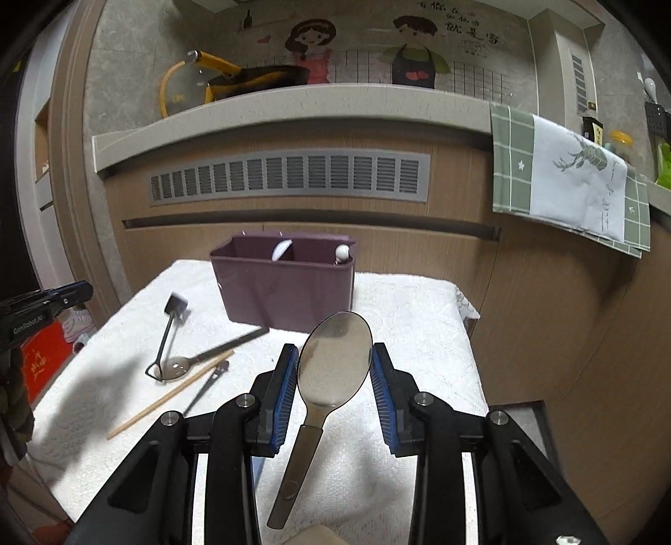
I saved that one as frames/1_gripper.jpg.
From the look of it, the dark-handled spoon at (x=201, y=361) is 28.4 centimeters from the camera.
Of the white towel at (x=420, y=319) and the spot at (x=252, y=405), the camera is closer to the spot at (x=252, y=405).
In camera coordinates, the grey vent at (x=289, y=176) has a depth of 40.7 centimeters.
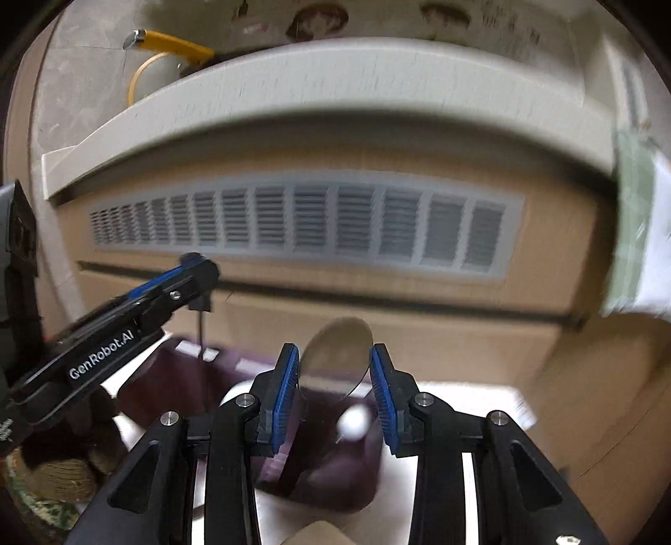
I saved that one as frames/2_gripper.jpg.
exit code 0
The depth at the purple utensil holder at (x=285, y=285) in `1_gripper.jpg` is 30.0 centimeters.
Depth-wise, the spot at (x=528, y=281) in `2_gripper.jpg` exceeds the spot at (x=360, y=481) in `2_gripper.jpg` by 9.1 centimeters.
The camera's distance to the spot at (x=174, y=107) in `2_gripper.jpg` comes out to 16.1 centimeters.
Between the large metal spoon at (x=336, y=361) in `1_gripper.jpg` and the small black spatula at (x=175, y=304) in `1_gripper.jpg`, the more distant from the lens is the small black spatula.
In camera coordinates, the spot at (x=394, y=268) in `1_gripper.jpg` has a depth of 46.2 centimeters.
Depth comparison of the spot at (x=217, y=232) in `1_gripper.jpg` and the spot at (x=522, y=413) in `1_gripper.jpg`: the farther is the spot at (x=522, y=413) in `1_gripper.jpg`.
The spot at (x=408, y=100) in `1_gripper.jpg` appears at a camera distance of 29.6 centimeters.
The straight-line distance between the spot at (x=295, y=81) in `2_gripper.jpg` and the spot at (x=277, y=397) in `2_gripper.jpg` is 19.5 centimeters.
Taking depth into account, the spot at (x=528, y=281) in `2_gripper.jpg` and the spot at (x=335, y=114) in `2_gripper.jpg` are 22.6 centimeters apart.
